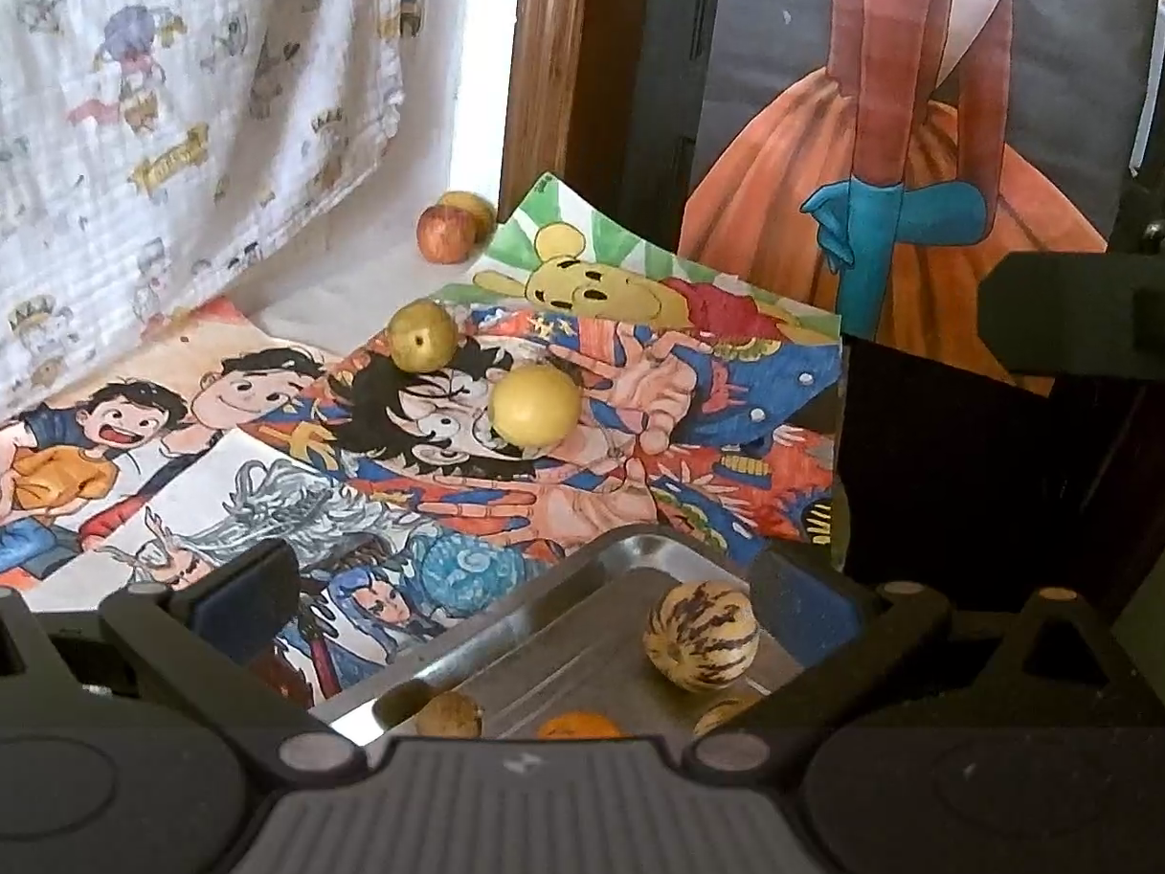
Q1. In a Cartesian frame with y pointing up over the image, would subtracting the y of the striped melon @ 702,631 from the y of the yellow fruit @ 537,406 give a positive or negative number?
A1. positive

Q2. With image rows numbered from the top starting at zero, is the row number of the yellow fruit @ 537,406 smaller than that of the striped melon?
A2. yes

